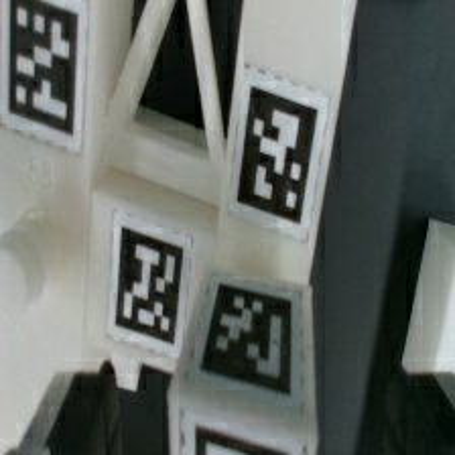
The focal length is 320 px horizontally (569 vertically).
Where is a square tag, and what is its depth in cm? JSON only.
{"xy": [151, 263], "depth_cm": 10.2}
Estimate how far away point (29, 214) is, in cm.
10.0
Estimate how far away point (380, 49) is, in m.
0.18
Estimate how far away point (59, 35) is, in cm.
9.2
